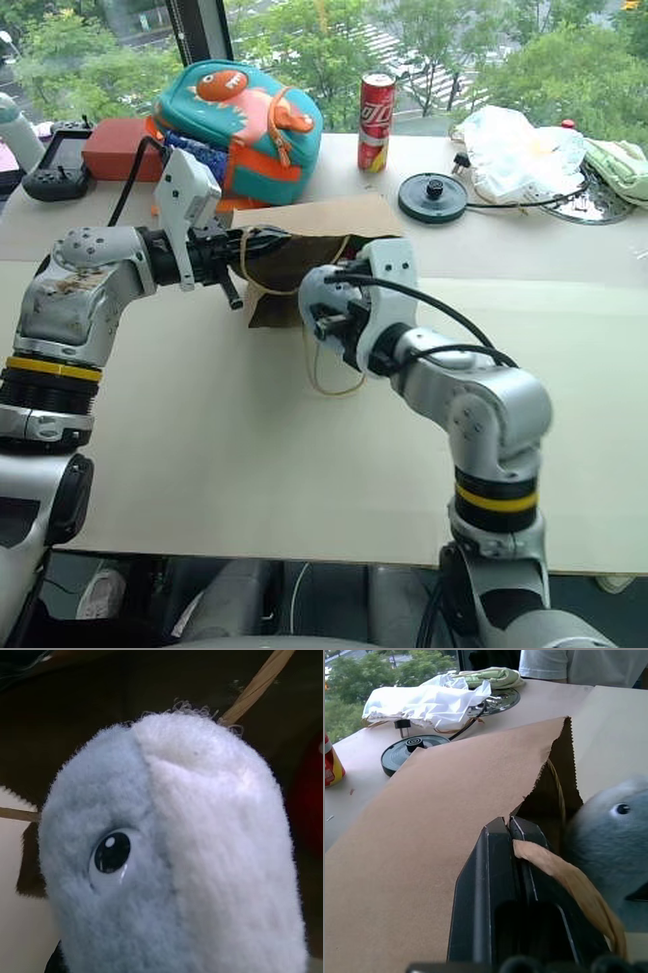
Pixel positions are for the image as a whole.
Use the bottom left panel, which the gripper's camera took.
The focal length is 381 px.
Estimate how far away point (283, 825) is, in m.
0.06
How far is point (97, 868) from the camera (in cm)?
6.3
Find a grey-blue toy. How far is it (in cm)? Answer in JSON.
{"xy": [187, 898], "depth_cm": 5.4}
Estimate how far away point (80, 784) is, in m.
0.07
